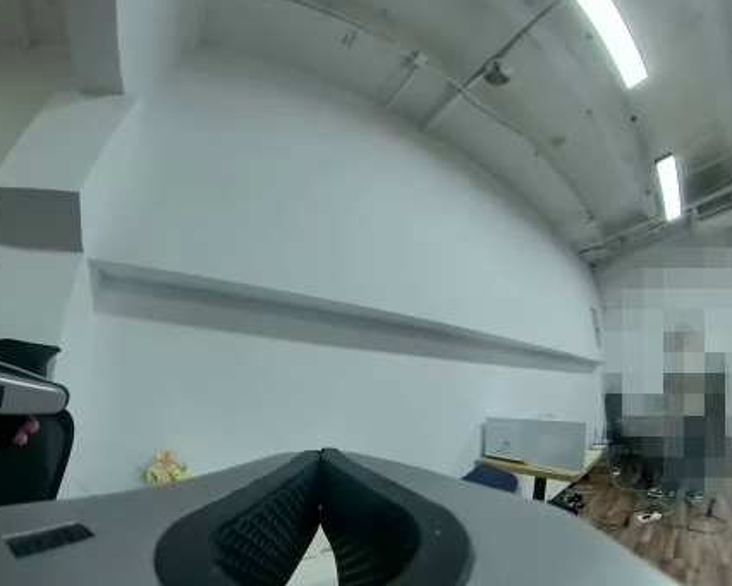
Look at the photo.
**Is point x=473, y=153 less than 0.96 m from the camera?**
No

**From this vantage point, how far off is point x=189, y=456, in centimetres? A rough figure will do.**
67 cm

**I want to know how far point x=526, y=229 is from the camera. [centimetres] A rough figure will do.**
238 cm

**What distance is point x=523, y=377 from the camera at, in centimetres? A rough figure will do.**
190 cm

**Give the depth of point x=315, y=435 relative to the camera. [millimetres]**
943 mm

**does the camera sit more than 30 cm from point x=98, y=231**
Yes

